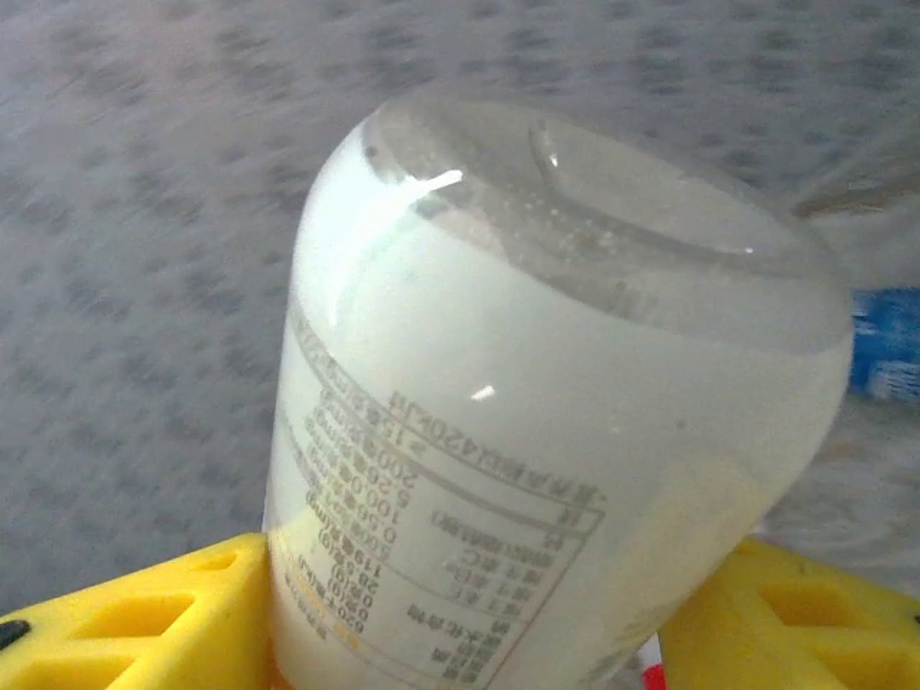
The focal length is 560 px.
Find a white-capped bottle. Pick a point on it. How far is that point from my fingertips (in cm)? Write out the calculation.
Where the fingertips would meet: pixel (468, 558), depth ≈ 9.3 cm
White-capped bottle: pixel (564, 360), depth ≈ 5.1 cm
Forward = object depth - fingertip depth = 5.1 - 9.3 = -4.2 cm
Right of the fingertips ≈ 0.8 cm
Down from the fingertips ≈ -3.4 cm
Total distance = √(forward² + right² + down²) = √((-4.2)² + 0.8² + (-3.4)²) = 5.5 cm
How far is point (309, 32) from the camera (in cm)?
33.2
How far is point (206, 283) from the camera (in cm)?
44.4
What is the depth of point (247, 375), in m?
0.52
